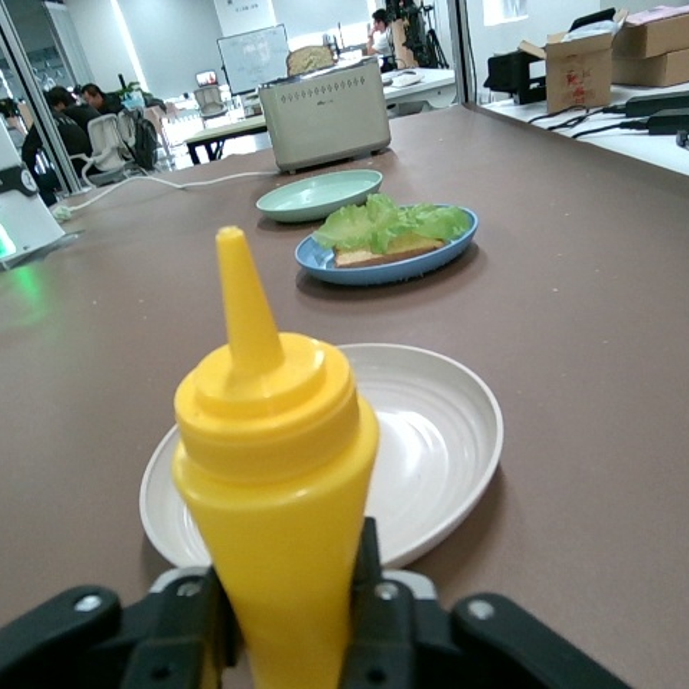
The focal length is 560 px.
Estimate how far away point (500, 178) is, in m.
0.80
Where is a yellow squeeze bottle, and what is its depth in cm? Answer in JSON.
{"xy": [273, 460], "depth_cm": 9.3}
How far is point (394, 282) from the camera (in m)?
0.54
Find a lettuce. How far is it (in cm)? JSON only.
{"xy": [368, 226], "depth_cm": 59.8}
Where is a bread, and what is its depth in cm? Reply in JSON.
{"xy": [404, 247], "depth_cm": 56.2}
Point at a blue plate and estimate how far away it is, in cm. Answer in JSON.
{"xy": [317, 259], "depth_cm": 59.5}
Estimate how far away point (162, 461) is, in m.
0.32
